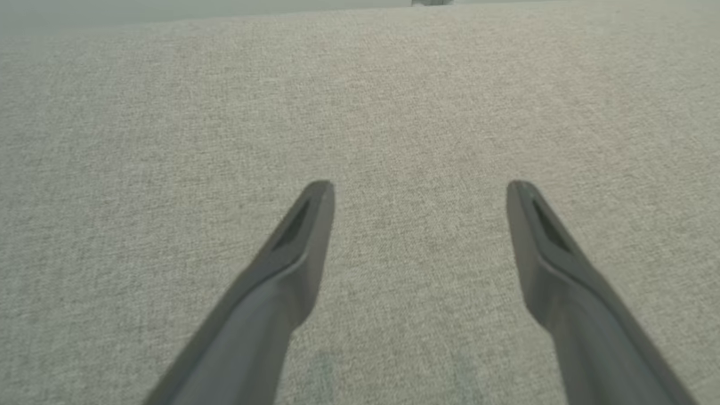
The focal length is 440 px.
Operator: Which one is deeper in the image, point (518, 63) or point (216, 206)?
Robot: point (518, 63)
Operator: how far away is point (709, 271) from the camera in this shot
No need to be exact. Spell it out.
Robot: seventeen centimetres
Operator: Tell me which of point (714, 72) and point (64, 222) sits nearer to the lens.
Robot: point (64, 222)
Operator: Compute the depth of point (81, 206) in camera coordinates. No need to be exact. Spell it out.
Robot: nineteen centimetres
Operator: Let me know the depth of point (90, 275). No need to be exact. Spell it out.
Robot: seventeen centimetres
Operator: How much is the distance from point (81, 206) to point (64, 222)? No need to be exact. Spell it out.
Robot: one centimetre
